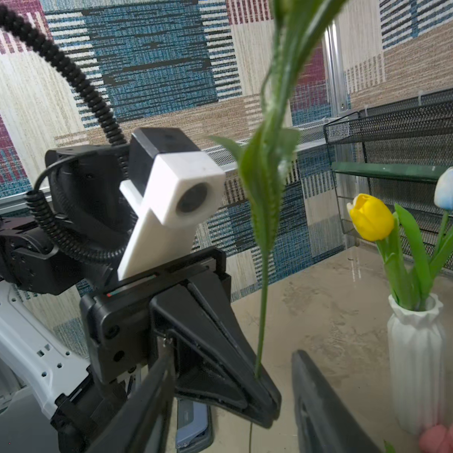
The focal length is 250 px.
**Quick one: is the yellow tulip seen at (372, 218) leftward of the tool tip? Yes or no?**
no

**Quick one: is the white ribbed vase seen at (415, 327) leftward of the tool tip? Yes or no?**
no

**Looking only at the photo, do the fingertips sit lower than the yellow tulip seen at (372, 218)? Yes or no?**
yes

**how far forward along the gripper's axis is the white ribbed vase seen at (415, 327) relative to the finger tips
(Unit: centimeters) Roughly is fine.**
15 centimeters

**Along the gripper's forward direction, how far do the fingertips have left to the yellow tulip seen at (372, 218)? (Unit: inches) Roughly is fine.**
6 inches

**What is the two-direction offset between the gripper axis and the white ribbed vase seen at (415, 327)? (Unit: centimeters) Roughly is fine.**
21 centimeters right; 14 centimeters down

